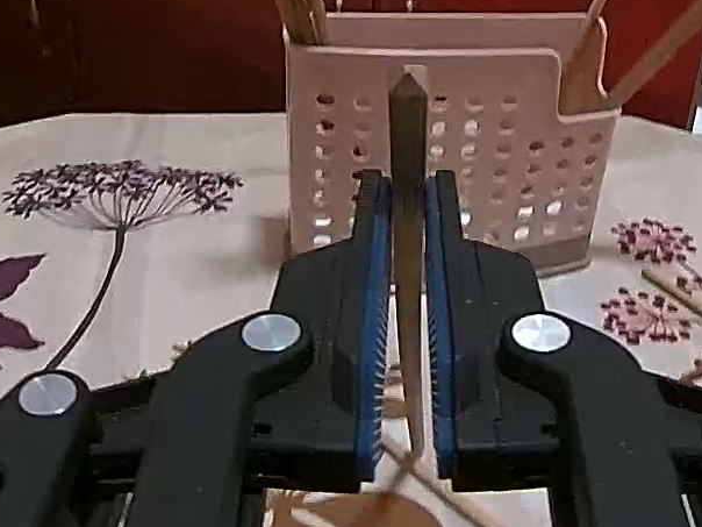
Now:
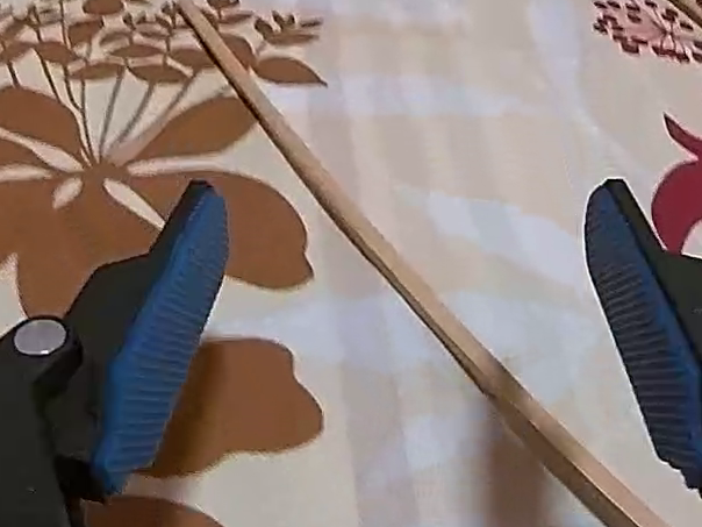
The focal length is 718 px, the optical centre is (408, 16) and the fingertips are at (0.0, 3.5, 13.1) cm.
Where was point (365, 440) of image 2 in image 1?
out of view
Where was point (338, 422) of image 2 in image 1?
out of view
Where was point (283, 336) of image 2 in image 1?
out of view
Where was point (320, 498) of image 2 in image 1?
out of view
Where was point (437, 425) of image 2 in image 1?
out of view
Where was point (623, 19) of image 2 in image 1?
[624, 314]
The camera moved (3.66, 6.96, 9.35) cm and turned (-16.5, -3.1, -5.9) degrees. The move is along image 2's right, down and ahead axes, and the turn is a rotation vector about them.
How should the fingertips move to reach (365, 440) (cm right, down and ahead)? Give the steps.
Same point in image 1: out of view, so can't triangulate
Depth: about 13.6 cm
Right of the camera: about -0.9 cm
Down from the camera: about 9.2 cm
Offset = (right, down, depth) - fingertips = (-0.9, 9.2, 13.6) - (0.0, 3.5, 13.1) = (-0.9, 5.7, 0.5) cm
Between the fingers? no
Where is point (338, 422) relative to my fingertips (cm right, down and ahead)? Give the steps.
Same point in image 1: out of view, so can't triangulate
Depth: about 13.9 cm
Right of the camera: about -1.5 cm
Down from the camera: about 8.9 cm
Offset = (right, down, depth) - fingertips = (-1.5, 8.9, 13.9) - (0.0, 3.5, 13.1) = (-1.5, 5.4, 0.8) cm
Between the fingers? no
